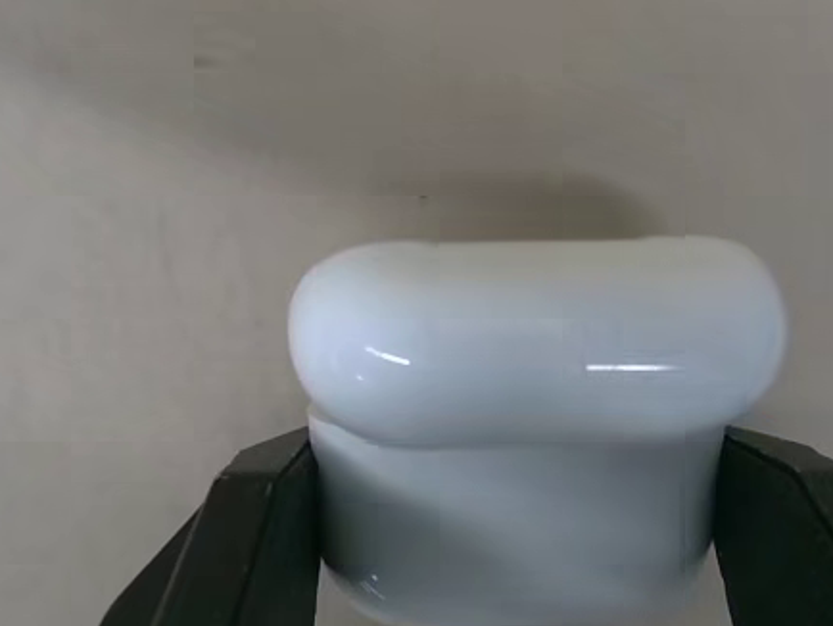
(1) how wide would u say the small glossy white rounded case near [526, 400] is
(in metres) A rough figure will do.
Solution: 0.05 metres
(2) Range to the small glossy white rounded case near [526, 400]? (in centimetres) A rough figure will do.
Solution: 8 centimetres
